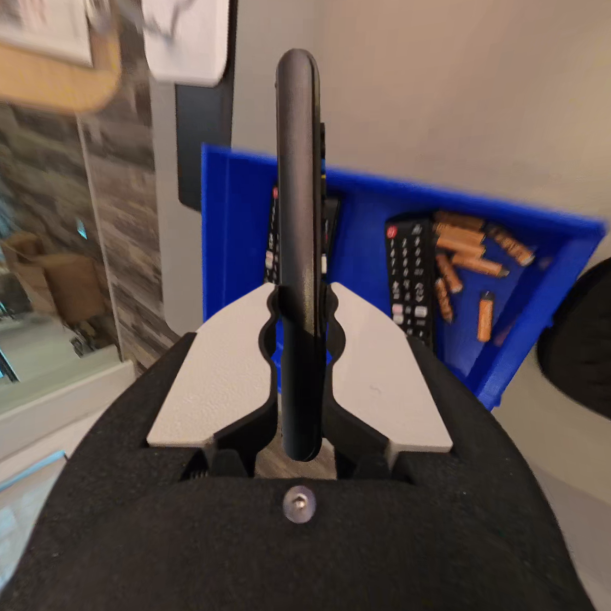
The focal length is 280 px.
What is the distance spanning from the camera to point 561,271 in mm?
180

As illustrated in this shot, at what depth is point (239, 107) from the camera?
0.340 m

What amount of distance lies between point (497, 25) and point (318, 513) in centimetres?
30.4

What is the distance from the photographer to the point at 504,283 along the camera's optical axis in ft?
0.781

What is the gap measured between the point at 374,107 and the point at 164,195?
377 mm

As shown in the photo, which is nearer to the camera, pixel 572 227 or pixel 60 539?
pixel 60 539

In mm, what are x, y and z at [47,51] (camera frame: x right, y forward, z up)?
(-207, 226, 204)

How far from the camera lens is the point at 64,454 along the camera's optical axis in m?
2.459

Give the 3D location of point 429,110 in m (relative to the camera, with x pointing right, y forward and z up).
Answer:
(0.103, 0.235, 0.161)

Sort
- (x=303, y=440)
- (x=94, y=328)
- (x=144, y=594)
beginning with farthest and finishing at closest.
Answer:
(x=94, y=328), (x=303, y=440), (x=144, y=594)

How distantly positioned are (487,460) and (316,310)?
7.9 cm

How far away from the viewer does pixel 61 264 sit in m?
2.584

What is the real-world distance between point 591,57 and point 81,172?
3.038 meters

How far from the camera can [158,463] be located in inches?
2.30

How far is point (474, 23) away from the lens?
8.03 inches

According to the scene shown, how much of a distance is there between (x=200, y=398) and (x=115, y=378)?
11.177 ft

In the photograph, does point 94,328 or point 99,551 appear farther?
point 94,328

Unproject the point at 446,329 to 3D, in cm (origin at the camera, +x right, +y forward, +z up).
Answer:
(13.7, 27.8, -2.3)

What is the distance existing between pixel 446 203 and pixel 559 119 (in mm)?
96

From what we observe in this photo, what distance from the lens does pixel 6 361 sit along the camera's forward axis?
3113 millimetres

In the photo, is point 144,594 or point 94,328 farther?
point 94,328

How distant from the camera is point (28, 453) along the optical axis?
7.842 ft

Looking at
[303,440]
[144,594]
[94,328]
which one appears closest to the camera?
[144,594]
